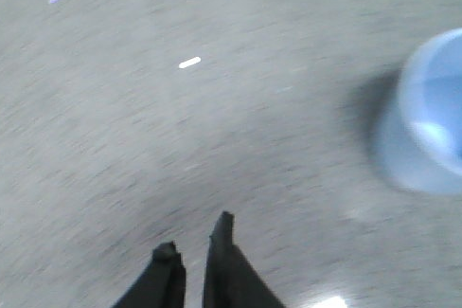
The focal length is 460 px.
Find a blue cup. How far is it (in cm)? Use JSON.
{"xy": [453, 113], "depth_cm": 29.1}
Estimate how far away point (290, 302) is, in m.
0.305
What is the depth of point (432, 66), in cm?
25.9
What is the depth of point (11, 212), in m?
0.336
